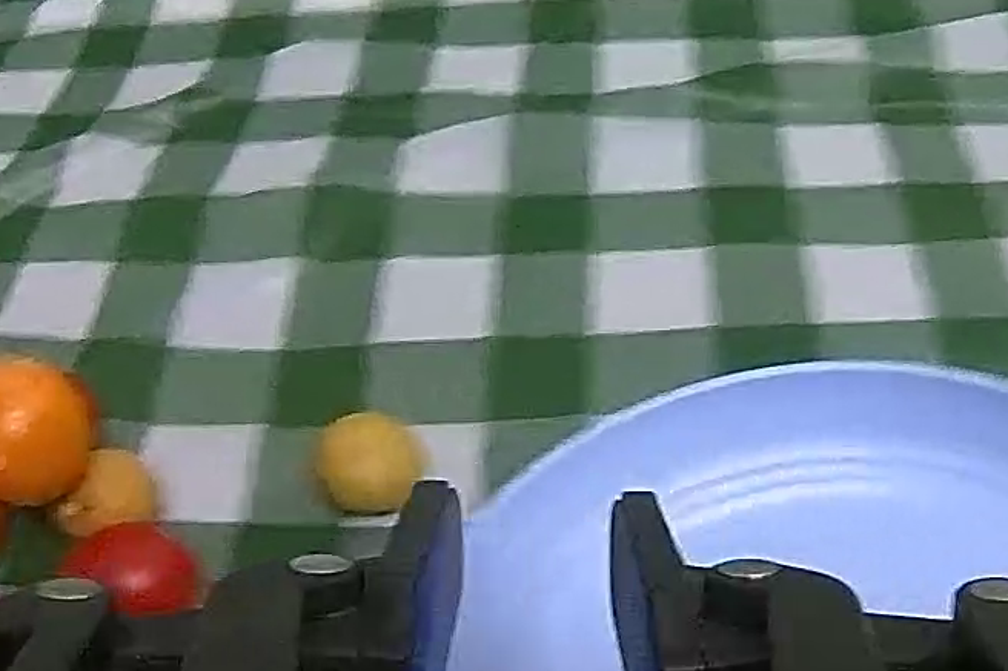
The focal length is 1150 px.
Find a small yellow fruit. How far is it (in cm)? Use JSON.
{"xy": [116, 489], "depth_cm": 27.0}
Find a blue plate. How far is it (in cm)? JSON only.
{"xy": [910, 481], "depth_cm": 26.6}
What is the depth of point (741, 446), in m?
0.270
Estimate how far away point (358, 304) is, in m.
0.337
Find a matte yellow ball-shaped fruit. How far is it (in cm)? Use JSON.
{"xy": [372, 461], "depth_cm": 28.0}
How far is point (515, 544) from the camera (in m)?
0.249
